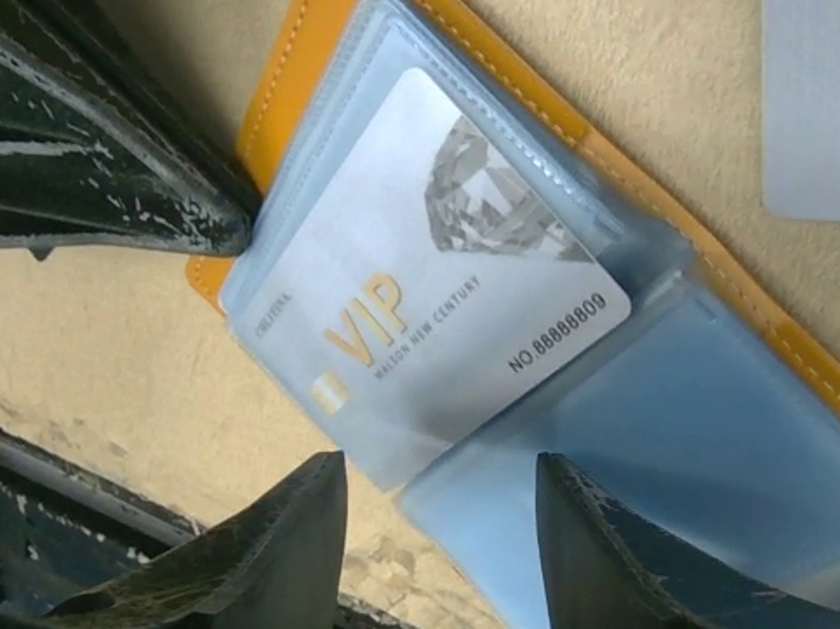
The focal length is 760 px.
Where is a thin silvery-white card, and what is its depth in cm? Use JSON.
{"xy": [435, 294], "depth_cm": 14.2}
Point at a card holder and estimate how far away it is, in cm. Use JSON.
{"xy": [706, 410], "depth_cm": 12.6}
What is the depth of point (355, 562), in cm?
21.9
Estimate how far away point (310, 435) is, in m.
0.203
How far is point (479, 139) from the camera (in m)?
0.123
